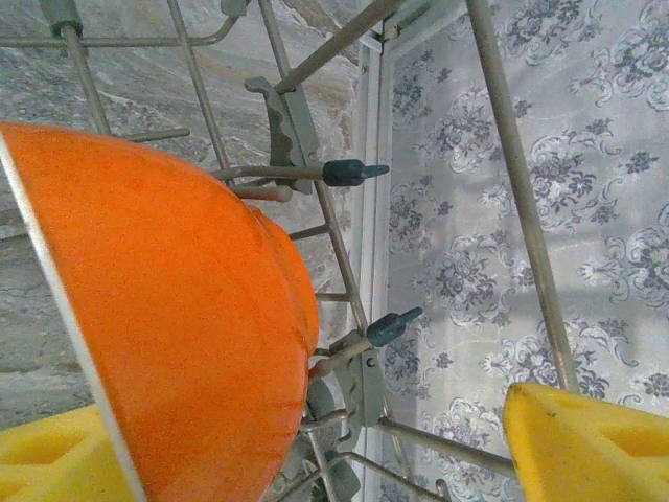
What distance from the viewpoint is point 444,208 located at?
12.56 inches

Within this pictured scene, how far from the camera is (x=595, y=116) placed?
23.9cm

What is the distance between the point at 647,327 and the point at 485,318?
9.2cm

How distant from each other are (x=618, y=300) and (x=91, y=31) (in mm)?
299

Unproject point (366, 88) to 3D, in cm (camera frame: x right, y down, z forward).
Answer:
(2.4, -12.8, 31.8)

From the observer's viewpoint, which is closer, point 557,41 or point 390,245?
point 557,41

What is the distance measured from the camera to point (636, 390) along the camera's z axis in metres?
0.20

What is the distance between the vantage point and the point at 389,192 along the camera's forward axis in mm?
366

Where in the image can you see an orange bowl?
(158, 315)

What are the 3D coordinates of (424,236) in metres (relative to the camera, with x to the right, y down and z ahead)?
(0.072, -0.012, 0.330)

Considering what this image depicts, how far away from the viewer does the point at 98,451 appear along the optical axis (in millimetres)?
64

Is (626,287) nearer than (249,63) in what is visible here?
Yes

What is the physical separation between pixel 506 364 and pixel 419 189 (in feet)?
0.50

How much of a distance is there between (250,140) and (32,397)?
16.1 centimetres

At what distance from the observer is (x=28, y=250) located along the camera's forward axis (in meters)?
0.17

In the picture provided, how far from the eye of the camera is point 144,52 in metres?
0.20

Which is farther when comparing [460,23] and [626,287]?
[460,23]

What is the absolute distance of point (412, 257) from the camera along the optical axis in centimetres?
33.7
